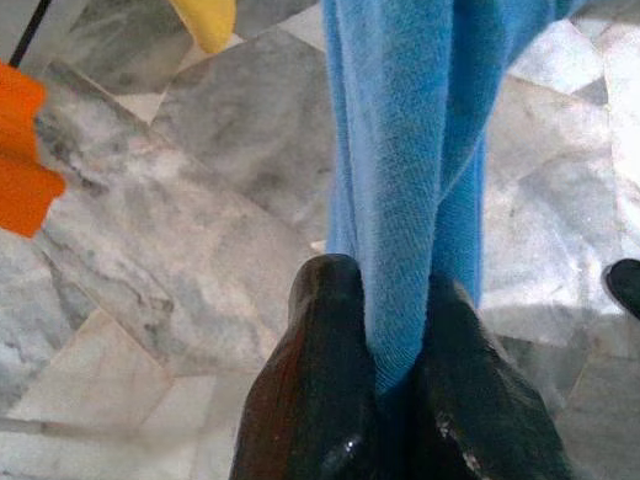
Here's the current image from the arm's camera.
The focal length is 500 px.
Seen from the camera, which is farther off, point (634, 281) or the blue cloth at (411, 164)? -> point (634, 281)
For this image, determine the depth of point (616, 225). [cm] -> around 69.9 cm
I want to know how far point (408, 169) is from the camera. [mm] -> around 60 mm
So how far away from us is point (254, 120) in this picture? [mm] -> around 878 mm
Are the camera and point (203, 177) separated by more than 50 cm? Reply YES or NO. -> YES
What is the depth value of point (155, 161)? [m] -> around 0.900 m
